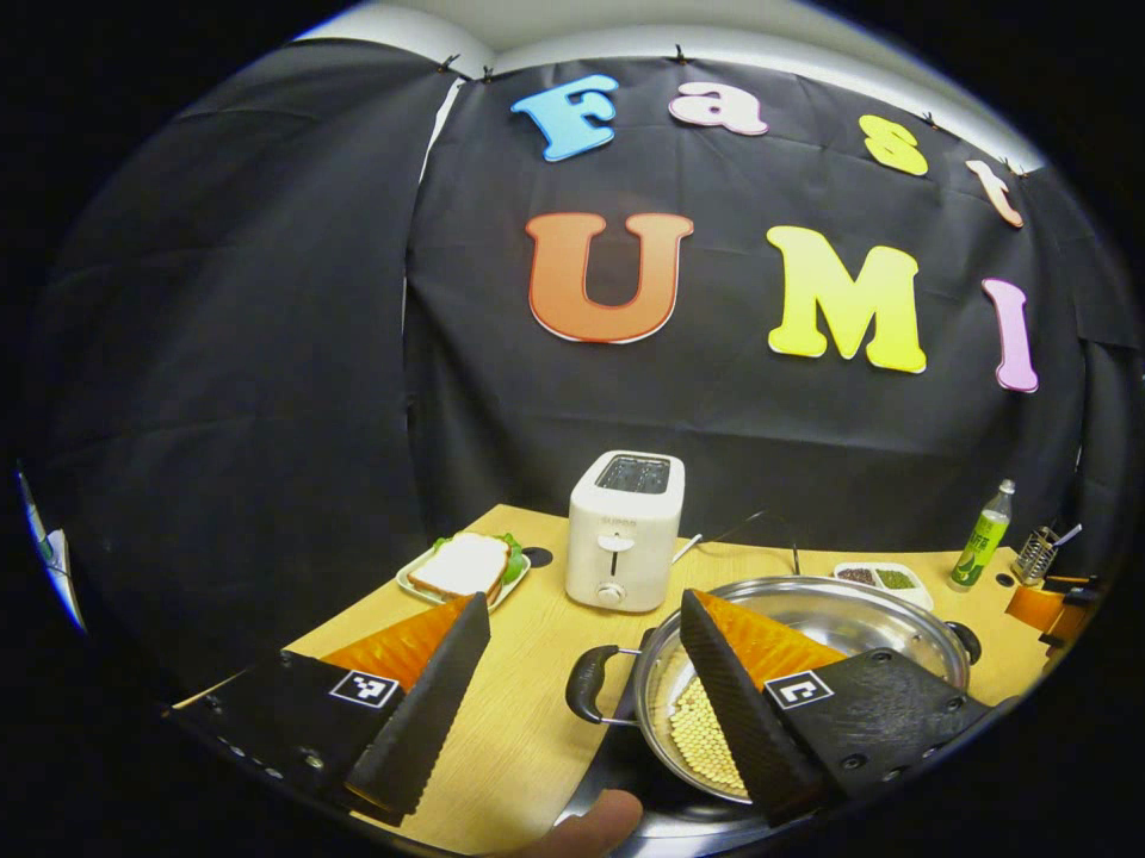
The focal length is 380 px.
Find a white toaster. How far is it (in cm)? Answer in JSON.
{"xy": [627, 492], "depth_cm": 40.6}
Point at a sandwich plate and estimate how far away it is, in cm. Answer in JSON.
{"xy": [410, 588], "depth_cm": 37.9}
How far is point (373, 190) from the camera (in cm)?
52.1
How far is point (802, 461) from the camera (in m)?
0.62
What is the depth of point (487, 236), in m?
0.66
